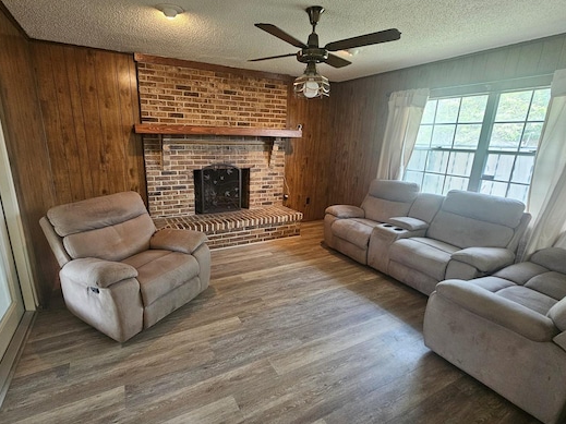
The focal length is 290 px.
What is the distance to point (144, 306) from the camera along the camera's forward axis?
208 cm

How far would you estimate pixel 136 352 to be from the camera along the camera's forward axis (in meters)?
1.96

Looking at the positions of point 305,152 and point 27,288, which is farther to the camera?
point 305,152

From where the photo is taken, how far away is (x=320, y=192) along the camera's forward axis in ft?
17.8

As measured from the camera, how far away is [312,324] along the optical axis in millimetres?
2414

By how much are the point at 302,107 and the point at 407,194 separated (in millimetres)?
2201

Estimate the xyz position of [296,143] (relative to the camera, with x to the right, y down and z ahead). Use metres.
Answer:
(0.19, -1.15, 4.95)

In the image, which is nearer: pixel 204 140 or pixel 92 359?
pixel 92 359

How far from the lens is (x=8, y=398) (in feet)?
5.00

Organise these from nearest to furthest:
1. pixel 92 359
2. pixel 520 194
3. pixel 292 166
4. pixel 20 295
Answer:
pixel 92 359
pixel 20 295
pixel 520 194
pixel 292 166

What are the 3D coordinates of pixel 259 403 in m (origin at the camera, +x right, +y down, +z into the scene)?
(-0.15, 1.12, 1.65)

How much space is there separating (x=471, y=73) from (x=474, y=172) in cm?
109

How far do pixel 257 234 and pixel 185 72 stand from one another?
2360 millimetres

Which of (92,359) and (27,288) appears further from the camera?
(27,288)

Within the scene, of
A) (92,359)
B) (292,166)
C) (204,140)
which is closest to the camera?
(92,359)

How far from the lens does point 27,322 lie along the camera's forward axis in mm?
2155

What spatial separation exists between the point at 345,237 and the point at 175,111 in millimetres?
2734

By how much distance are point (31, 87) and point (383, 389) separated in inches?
158

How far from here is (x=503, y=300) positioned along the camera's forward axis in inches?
71.9

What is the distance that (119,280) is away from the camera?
1.92 metres

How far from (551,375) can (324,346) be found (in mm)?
1228

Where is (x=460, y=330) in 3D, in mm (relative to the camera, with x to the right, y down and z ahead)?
(1139, 774, 1960)

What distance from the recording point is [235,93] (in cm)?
413
